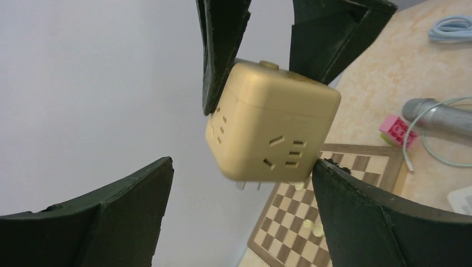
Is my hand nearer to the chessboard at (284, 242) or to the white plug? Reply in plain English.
The nearer one: the white plug.
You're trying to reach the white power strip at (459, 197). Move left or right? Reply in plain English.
Right, judging by the image.
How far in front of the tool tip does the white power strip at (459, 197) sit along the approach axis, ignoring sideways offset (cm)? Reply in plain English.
Close to 5.0 centimeters.
